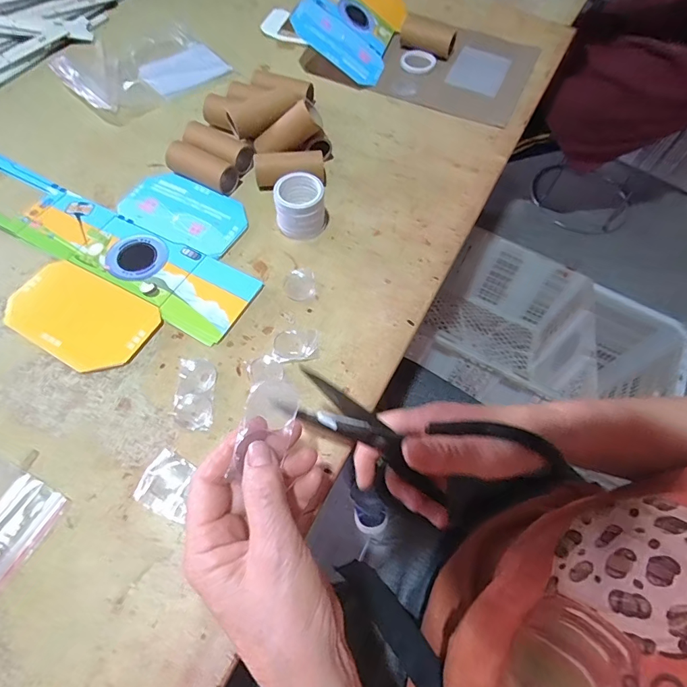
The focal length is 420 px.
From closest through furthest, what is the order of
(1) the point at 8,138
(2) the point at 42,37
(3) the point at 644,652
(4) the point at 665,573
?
(3) the point at 644,652
(4) the point at 665,573
(1) the point at 8,138
(2) the point at 42,37

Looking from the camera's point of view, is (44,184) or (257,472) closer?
(257,472)

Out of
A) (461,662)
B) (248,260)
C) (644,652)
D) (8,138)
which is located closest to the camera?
(644,652)

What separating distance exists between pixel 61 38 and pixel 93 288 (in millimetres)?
432

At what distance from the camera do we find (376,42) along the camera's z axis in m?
0.57

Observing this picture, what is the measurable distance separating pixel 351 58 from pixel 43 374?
1.685 feet

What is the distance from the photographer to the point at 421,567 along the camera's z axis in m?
0.45

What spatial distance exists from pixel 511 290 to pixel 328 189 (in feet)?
2.35

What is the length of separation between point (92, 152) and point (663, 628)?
2.066 ft

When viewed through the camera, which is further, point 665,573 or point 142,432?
point 142,432

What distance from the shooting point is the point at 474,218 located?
44.3 centimetres

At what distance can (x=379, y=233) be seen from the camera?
433mm

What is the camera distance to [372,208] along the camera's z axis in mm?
451

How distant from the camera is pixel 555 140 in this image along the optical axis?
1.17 meters

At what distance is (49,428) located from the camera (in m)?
0.33

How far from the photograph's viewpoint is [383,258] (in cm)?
41.8

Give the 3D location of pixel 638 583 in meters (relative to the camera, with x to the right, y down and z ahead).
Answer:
(0.166, 0.135, 0.235)

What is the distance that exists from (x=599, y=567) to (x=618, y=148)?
1.30 metres

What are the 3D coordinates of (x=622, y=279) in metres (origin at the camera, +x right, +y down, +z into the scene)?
(0.978, -0.224, 1.465)

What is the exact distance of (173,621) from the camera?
0.892 feet

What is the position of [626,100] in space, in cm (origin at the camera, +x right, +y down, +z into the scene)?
(70.2, -60.3, 103.7)

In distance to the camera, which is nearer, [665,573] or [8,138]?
[665,573]

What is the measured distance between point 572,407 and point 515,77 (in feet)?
1.69
